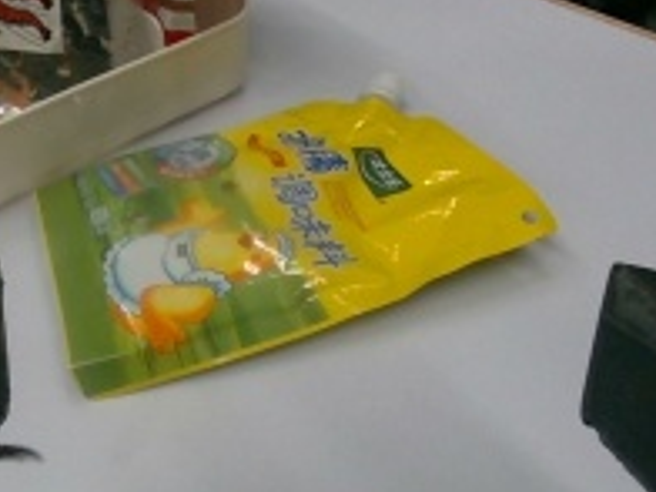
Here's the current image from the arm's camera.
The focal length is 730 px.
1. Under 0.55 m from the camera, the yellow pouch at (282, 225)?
Yes.
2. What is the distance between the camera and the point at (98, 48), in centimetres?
35
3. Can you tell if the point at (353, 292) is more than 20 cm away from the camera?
Yes.
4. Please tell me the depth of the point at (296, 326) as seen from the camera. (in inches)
11
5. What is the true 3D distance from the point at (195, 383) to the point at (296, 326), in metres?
0.04
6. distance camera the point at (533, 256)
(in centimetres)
32
